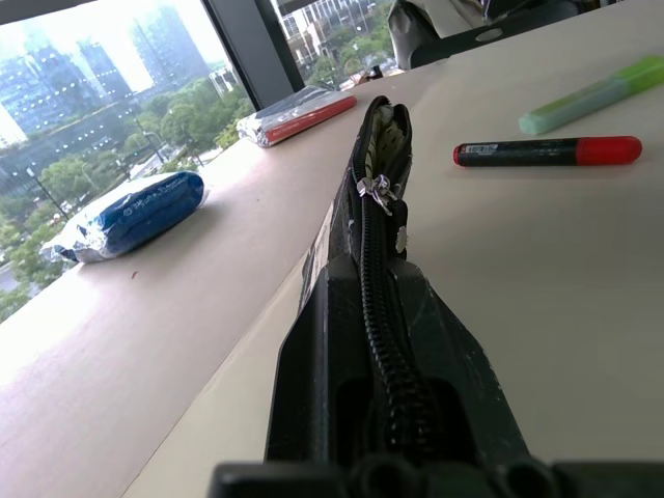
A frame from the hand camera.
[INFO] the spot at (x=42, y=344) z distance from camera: 0.368 m
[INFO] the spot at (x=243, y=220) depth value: 0.422 m
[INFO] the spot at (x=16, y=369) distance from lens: 0.346 m
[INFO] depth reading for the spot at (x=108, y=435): 0.231 m
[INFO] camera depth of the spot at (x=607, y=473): 0.046 m
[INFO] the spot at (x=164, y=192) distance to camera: 0.483 m
